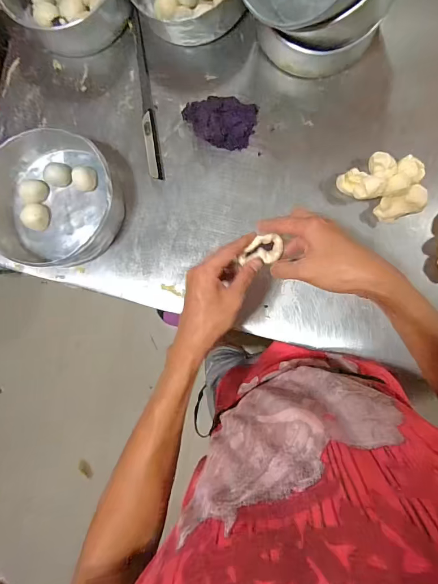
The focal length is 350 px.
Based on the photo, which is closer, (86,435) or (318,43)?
(318,43)

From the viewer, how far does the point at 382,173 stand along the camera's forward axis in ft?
1.643

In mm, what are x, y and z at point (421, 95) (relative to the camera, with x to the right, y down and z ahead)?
(331, -322, 528)

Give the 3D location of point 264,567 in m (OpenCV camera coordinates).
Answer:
(0.026, 0.155, 0.202)

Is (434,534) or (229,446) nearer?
(434,534)

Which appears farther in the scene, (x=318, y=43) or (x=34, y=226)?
(x=34, y=226)

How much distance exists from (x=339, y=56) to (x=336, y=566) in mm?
650

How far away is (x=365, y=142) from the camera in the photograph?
1.753 feet

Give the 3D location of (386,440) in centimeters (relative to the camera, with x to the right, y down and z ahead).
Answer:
(13.0, 11.4, 26.6)

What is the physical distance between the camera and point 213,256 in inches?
15.93

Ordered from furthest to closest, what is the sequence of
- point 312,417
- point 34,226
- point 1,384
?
point 1,384
point 34,226
point 312,417

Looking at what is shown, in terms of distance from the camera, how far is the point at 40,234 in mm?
608

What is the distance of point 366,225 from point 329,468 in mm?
395

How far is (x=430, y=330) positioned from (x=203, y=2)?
0.605 m

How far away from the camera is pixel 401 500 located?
0.677ft

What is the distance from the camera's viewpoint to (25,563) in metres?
1.671

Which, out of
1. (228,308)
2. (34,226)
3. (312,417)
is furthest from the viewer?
(34,226)

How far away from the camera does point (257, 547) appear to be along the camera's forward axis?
214 mm

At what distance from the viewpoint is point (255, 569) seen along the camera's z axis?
20.2 centimetres

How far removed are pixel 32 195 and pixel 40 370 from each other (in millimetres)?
1473

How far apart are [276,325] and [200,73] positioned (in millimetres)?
444

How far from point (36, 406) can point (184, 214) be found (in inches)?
65.49

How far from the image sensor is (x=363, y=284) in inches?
12.77
